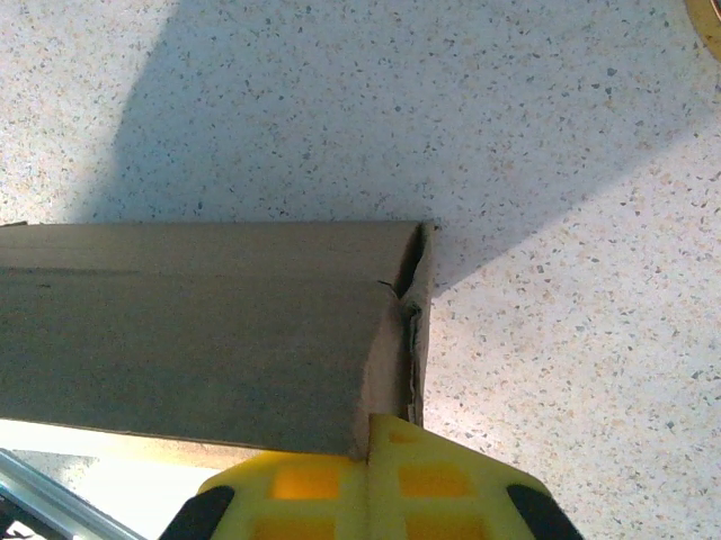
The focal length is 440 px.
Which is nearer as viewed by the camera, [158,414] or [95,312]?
[158,414]

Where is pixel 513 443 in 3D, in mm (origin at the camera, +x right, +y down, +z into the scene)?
(93, 104, 270)

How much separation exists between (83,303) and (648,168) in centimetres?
25.5

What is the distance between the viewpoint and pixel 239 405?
8.3cm

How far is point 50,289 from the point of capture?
144 millimetres

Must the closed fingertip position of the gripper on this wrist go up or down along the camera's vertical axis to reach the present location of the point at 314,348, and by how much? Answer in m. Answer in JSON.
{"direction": "up", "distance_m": 0.018}

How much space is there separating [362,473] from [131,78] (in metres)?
0.327

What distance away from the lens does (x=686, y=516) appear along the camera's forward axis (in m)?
0.248

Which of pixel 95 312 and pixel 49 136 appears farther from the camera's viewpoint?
pixel 49 136

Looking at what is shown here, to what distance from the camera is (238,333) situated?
4.24 inches

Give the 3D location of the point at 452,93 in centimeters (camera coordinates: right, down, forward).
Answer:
(5.0, -10.0, 24.3)

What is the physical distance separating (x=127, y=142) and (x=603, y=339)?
1.097 feet

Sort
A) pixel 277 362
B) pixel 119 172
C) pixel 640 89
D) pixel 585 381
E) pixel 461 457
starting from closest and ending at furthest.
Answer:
pixel 461 457
pixel 277 362
pixel 640 89
pixel 585 381
pixel 119 172

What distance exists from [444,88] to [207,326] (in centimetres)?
19.6

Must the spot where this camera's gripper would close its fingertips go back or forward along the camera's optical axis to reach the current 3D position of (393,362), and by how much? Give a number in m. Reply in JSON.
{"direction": "forward", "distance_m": 0.028}

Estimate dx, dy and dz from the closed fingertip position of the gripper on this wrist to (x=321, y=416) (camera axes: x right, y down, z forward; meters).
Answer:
(-0.009, -0.009, -0.015)

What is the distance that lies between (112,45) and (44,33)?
6.0 cm

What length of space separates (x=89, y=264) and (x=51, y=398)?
0.091 metres

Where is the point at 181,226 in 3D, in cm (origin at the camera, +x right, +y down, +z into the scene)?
(-11.4, -3.0, 27.8)

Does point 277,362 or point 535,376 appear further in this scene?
point 535,376

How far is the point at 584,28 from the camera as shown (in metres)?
0.220

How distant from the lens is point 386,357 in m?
0.111

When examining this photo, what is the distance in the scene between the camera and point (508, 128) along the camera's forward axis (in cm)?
23.8

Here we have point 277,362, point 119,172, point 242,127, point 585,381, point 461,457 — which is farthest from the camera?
point 119,172

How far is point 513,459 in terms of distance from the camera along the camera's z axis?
271mm

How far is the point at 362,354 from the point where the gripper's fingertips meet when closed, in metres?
0.018

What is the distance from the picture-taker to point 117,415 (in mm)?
85
